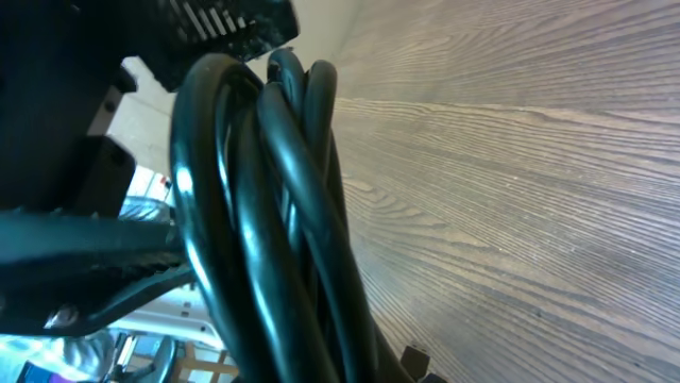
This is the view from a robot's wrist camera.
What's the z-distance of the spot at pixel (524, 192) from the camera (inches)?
~14.3 in

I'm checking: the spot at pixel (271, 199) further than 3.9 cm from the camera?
yes

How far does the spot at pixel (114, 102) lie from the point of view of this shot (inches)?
~5.6 in

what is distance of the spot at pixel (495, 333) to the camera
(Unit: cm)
~33.3 cm

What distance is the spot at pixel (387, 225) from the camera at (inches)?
~20.8 in

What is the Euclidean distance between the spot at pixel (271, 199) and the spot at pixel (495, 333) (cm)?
~34.6 cm

